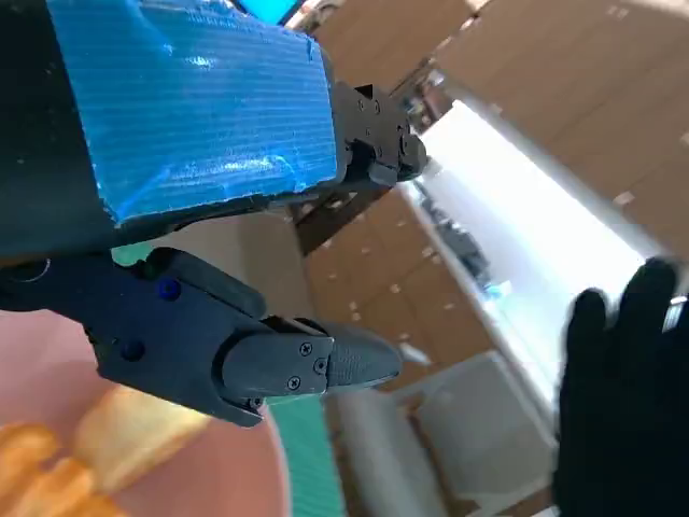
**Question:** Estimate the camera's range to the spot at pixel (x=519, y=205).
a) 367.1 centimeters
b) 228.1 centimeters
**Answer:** b)

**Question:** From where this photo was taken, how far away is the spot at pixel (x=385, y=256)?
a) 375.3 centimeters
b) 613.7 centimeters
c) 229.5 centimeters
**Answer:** c)

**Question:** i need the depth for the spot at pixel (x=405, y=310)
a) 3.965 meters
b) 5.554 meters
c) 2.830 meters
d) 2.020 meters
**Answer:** d)

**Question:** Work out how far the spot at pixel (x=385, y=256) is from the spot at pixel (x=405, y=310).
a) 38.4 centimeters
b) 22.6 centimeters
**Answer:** a)

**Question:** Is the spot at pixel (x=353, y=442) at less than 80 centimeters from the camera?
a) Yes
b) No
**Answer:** b)

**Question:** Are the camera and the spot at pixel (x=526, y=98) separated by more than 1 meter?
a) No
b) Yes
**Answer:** b)

